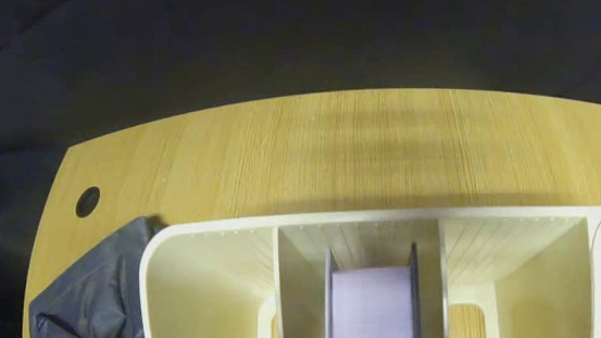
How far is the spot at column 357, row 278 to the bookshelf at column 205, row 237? 10.8 cm
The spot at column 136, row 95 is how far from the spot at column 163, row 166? 13.8 cm
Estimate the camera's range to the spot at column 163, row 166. 52.2 cm
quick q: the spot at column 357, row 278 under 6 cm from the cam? no
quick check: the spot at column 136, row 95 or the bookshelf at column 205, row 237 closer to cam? the bookshelf at column 205, row 237
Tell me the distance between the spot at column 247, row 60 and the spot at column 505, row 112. 36.0 cm
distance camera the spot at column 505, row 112 43.0 cm
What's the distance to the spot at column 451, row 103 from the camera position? 45.8 cm
